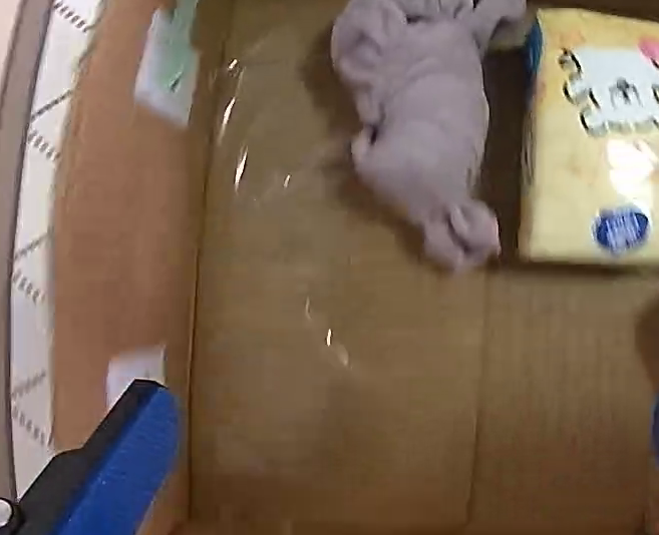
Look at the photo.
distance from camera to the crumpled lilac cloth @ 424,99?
201 millimeters.
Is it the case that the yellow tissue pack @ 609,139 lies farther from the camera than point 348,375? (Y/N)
N.
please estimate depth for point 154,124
198 millimeters.
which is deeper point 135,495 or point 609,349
Point 609,349.
